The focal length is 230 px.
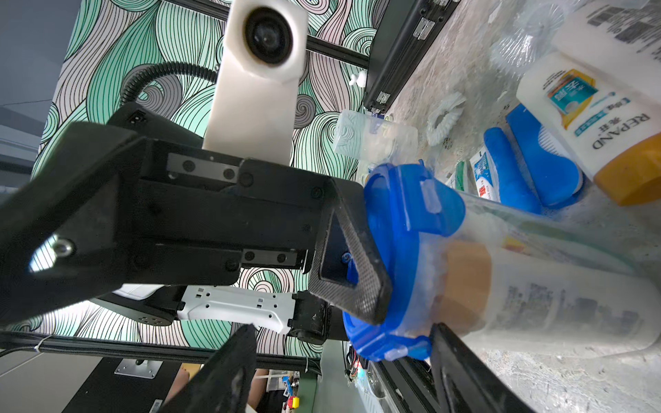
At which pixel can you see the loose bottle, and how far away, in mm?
(587, 118), 144 mm

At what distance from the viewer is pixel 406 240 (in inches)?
3.46

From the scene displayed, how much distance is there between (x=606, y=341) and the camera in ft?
0.38

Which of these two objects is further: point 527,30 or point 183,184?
point 527,30

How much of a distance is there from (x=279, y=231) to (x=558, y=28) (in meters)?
0.28

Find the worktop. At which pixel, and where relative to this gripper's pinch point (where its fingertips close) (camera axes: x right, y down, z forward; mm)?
(536,386), offset (138, 68, 66)

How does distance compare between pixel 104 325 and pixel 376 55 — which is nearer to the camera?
pixel 376 55

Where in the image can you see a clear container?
(536, 229)

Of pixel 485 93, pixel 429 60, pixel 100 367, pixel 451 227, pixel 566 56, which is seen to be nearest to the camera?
pixel 451 227

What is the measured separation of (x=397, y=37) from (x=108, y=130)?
1.568 feet

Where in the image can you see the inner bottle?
[555, 303]

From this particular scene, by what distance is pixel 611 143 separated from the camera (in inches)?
5.14

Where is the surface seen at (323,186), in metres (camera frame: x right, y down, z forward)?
(-0.008, -0.010, 0.144)

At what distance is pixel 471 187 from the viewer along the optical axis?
25.4 centimetres

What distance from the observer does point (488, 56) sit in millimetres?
277

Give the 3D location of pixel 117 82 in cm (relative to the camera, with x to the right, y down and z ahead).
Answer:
(-66.2, -34.3, 70.0)

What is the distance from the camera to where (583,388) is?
0.453 feet

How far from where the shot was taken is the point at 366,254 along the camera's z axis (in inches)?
3.48

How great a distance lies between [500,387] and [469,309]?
28 mm

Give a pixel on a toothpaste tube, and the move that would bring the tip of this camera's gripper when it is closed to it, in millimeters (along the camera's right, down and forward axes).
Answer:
[484, 175], offset (148, -78, 139)

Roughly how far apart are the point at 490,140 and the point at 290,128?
206mm

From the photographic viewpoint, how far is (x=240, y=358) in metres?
0.09
